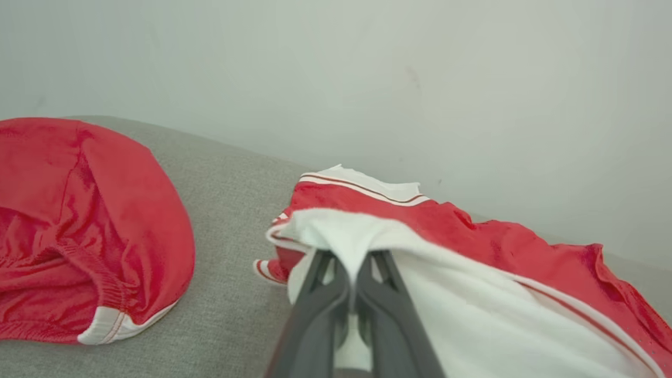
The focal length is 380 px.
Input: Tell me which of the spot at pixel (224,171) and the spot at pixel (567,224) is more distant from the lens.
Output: spot at pixel (567,224)
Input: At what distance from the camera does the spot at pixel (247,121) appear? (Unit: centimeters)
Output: 68.1
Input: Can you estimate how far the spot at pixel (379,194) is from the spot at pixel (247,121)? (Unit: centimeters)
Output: 35.8
